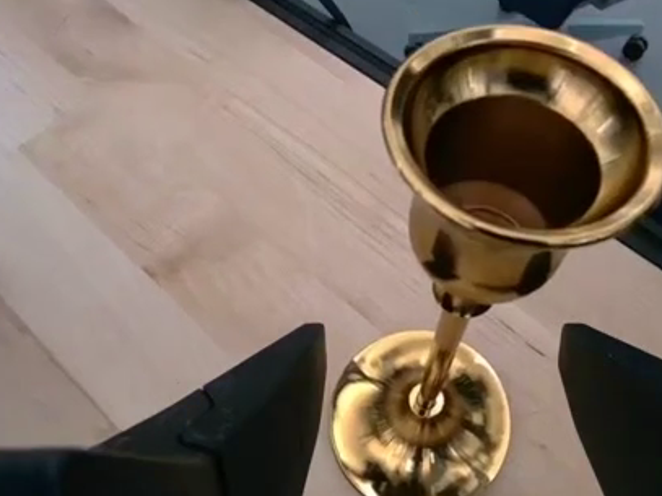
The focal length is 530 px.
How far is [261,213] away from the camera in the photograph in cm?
25.0

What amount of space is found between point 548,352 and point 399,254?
7.7 centimetres

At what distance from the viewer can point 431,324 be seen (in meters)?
0.218

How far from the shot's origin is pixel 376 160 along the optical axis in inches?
10.34

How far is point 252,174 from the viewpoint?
26.2 cm

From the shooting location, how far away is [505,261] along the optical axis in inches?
2.55

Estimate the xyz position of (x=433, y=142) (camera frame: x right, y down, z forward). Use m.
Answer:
(0.014, -0.014, 0.070)

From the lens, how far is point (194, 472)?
5.6cm

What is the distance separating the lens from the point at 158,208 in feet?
0.838

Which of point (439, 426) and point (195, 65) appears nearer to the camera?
point (439, 426)

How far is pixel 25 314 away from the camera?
23.3 cm

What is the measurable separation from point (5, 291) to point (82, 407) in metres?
0.065

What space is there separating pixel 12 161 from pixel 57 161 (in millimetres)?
21

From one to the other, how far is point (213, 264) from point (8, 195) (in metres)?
0.105

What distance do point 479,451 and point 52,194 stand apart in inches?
8.73

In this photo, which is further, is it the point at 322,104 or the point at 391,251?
the point at 322,104

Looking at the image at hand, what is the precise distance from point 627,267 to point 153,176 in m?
0.226

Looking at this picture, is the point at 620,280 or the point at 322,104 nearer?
the point at 620,280

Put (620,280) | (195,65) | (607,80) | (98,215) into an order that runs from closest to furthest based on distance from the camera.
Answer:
(607,80) → (620,280) → (98,215) → (195,65)

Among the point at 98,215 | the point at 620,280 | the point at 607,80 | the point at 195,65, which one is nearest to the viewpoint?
the point at 607,80

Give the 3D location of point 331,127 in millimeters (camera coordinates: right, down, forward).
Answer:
(1, -62, 275)

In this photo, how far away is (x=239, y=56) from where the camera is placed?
304 mm

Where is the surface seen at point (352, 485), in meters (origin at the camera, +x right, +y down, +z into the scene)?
(0.008, 0.086, 0.189)
